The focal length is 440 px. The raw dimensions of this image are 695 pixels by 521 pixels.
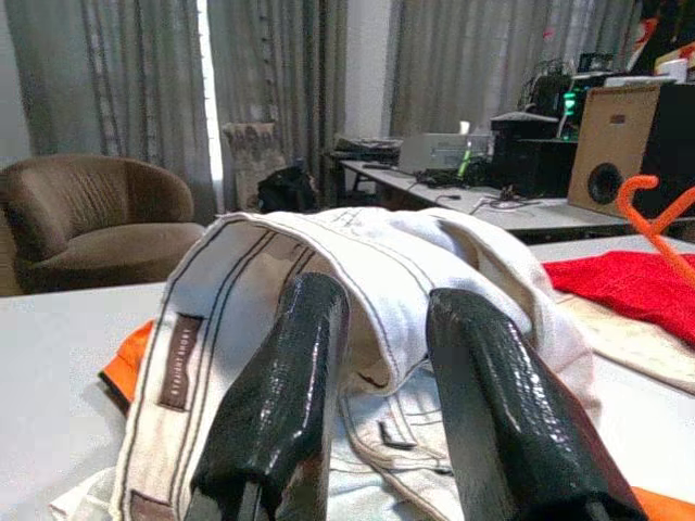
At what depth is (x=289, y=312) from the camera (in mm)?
79

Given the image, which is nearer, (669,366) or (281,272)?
(281,272)

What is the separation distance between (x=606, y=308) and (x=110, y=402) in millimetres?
577

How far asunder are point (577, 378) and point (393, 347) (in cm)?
14.9

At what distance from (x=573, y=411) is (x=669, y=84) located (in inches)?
48.74

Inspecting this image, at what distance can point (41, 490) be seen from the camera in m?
0.279

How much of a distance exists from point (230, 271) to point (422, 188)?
1271 mm

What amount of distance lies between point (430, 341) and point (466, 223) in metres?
0.156

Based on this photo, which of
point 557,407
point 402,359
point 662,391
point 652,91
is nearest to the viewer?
point 557,407

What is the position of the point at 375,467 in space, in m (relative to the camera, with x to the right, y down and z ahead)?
(0.012, 0.098, 0.210)

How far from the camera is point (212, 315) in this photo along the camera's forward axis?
25.3cm

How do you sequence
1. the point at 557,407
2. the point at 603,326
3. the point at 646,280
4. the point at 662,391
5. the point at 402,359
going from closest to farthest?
1. the point at 557,407
2. the point at 402,359
3. the point at 662,391
4. the point at 603,326
5. the point at 646,280

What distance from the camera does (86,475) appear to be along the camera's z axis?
0.961 feet

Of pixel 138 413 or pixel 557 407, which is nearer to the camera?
pixel 557 407

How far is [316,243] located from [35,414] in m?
0.313

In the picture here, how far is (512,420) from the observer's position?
0.203ft

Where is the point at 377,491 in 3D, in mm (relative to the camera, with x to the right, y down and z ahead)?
(12, 104, 200)

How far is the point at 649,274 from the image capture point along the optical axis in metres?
0.689

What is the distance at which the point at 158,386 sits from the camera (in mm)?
226

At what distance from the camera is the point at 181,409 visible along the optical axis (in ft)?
0.722

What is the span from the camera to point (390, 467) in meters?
0.206

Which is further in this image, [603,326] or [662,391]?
[603,326]

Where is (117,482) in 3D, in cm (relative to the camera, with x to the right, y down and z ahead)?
(-10.5, 10.0, 19.9)
